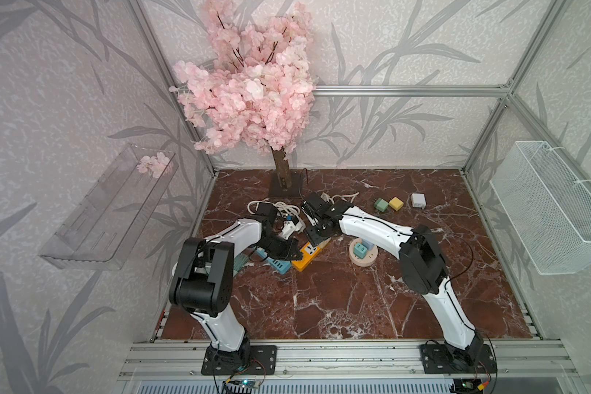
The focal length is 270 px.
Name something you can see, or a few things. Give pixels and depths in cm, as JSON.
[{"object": "yellow charger plug", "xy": [395, 202], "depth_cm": 109.3}, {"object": "white charger plug", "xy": [418, 201], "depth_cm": 109.3}, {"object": "aluminium front rail", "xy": [515, 358], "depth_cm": 76.5}, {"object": "round pink power socket", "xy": [361, 256], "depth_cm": 90.6}, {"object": "pink cherry blossom tree", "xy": [254, 88], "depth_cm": 59.6}, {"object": "teal charger plug", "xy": [359, 250], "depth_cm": 89.3}]
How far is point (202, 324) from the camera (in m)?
0.541
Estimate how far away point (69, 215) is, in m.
0.583
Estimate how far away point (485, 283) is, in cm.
89.4
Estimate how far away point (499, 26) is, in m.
0.824
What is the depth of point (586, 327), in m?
0.708
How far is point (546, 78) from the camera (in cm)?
83.1
